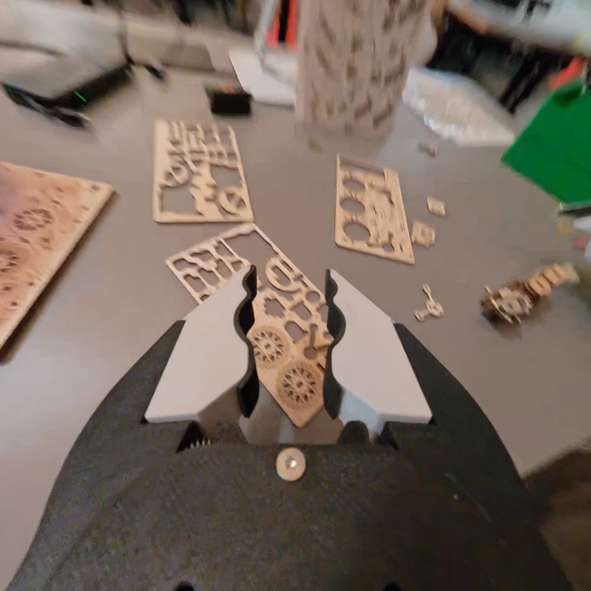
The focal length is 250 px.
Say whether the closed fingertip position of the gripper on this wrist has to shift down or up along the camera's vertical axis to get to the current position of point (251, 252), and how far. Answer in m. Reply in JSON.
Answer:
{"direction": "up", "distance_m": 0.026}

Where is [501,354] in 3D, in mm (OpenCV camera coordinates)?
(194, 55, 234)

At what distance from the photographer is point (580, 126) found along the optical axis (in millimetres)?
367

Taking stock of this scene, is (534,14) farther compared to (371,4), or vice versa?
(534,14)

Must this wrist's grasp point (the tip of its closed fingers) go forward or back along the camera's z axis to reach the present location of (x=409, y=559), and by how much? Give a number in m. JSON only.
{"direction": "back", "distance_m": 0.114}

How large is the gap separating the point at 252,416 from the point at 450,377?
130mm

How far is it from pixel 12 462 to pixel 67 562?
0.151 m

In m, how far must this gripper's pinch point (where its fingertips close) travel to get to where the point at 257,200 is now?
0.155

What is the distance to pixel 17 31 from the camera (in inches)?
13.26

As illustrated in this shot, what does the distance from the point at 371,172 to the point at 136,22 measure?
0.490 m

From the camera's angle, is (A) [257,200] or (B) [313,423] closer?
(B) [313,423]

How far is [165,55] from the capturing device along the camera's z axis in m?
0.390

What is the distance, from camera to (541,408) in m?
0.213

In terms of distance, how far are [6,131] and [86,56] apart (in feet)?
0.477

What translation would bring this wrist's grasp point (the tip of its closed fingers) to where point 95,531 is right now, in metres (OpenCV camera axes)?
(-0.034, 0.054, -0.111)

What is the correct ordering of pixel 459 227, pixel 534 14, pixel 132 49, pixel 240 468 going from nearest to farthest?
pixel 240 468 < pixel 459 227 < pixel 132 49 < pixel 534 14

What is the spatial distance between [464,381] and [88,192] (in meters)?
0.367

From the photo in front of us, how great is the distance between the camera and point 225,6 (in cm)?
261.4

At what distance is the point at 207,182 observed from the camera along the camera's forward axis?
0.262 m

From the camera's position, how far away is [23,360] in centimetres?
15.3

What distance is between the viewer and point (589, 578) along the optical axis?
0.501 feet

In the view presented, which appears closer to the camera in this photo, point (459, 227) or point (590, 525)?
point (590, 525)

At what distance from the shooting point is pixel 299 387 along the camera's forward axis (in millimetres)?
178

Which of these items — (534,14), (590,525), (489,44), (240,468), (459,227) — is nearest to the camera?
(240,468)

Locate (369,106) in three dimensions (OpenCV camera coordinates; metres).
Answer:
(0.113, -0.288, 0.379)

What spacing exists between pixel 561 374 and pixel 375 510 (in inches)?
12.12

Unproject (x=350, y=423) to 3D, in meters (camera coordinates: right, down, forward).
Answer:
(0.014, 0.032, 0.061)
